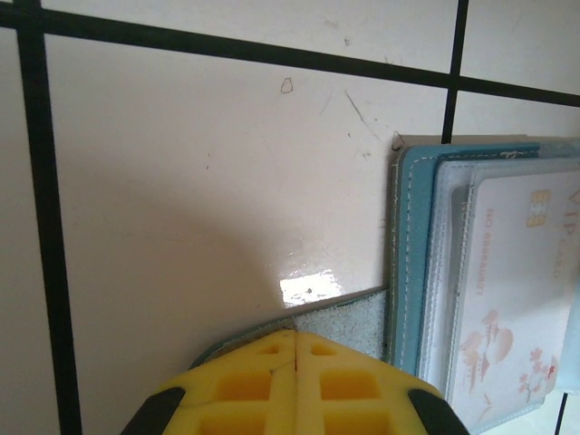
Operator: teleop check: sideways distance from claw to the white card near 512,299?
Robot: right by 71 mm
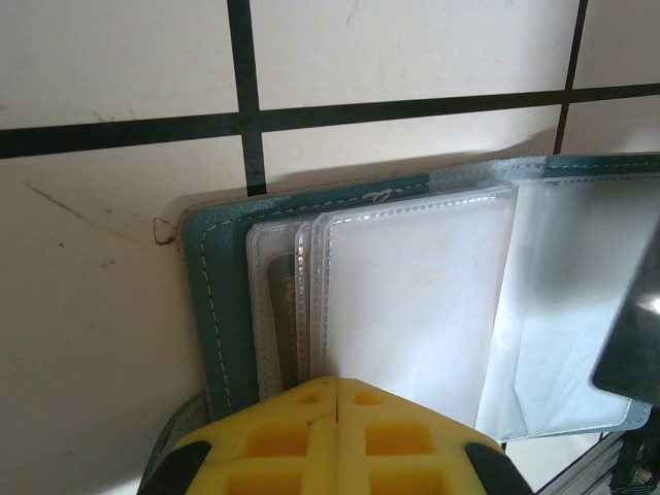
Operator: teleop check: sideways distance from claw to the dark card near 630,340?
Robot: right by 105 mm
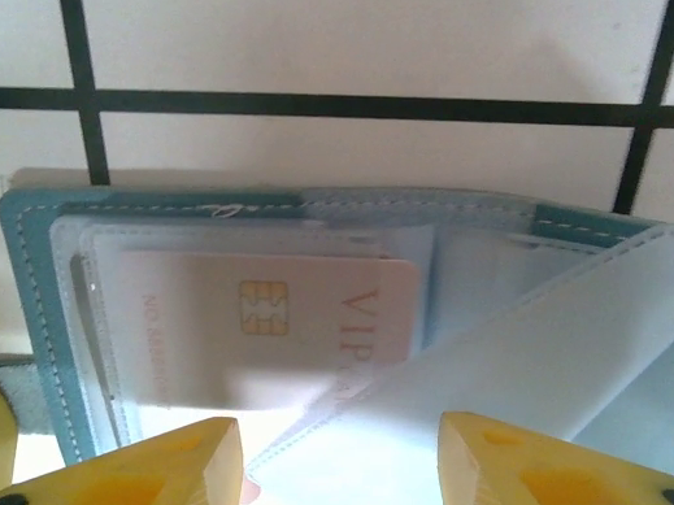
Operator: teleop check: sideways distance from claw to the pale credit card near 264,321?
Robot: left by 14 mm
